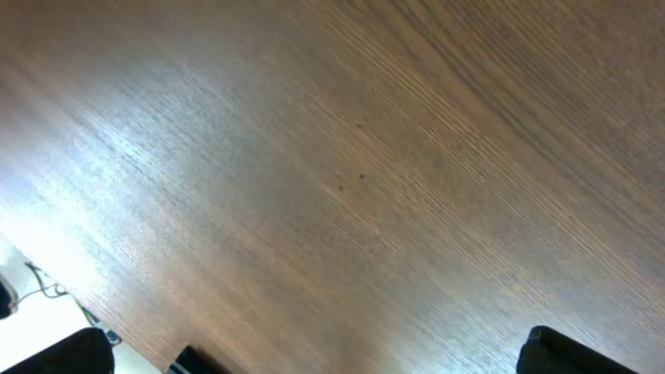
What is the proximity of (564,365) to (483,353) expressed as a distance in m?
0.245

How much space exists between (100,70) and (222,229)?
148 millimetres

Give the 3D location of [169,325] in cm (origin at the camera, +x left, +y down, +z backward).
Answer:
(15.1, 12.8, -38.3)

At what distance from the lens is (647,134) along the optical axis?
0.225 m

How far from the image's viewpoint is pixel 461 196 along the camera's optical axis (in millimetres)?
264

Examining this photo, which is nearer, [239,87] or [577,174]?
[577,174]

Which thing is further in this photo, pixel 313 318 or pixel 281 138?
pixel 313 318

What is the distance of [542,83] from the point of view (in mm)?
231

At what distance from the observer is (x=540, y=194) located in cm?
25.1

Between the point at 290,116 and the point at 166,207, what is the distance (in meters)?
0.134

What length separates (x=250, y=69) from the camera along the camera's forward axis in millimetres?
275

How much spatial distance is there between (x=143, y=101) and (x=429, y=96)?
0.204 meters

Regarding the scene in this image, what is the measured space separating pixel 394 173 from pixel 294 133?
0.071 metres

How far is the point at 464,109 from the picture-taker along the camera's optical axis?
0.809 feet

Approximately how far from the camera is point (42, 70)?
324 millimetres

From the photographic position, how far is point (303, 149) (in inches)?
11.18

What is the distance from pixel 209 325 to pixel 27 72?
254 mm

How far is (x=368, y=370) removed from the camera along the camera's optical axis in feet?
1.096

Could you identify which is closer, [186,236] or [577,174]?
[577,174]

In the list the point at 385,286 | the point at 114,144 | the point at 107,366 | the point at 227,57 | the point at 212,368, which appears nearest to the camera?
the point at 107,366

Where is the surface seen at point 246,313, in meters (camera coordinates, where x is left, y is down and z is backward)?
(0.073, 0.107, -0.350)

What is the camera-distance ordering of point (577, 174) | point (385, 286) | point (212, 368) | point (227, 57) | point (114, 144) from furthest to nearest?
point (212, 368), point (114, 144), point (385, 286), point (227, 57), point (577, 174)

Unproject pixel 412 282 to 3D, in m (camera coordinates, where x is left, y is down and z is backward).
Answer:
(-0.056, 0.067, -0.295)
